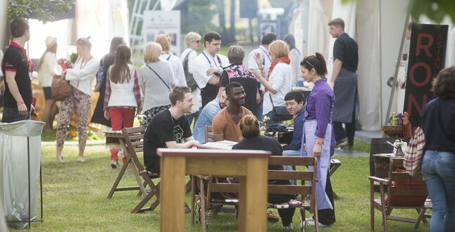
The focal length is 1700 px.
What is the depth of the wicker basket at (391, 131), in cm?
1918.7
